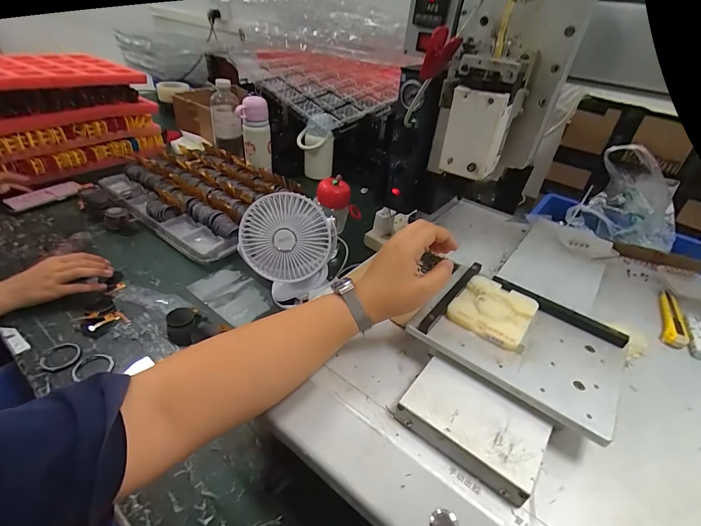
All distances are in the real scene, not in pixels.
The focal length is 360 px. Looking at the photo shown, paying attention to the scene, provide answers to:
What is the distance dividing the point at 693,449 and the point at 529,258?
0.901 feet

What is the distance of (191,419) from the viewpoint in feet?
0.970

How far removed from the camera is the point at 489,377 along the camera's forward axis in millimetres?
347

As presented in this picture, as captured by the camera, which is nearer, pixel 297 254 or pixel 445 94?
pixel 445 94

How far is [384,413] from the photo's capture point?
1.124 feet

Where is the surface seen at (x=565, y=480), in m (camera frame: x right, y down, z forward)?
(0.182, 0.184, 0.304)

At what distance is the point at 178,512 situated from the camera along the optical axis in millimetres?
384

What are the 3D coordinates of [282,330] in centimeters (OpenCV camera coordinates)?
(-6.5, 6.4, 34.4)

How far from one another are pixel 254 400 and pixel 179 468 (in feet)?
0.638

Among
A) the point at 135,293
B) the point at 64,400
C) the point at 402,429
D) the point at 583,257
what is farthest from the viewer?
the point at 135,293

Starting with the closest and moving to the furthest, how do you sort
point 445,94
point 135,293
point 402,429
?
point 402,429 → point 445,94 → point 135,293

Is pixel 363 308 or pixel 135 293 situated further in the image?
pixel 135 293

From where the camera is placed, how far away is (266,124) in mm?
982

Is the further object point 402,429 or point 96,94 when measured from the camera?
point 96,94

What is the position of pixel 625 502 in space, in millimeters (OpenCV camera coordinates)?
(226, 197, 295)

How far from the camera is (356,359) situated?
39.2cm

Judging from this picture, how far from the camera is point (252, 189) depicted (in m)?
0.889

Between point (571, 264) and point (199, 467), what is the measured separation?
0.570 meters

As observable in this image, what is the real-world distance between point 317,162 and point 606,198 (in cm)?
76.5

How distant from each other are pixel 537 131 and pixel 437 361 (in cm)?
30.7

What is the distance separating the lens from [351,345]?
0.413m

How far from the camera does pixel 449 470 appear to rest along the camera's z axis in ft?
1.004

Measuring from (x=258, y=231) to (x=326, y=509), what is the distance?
401 mm
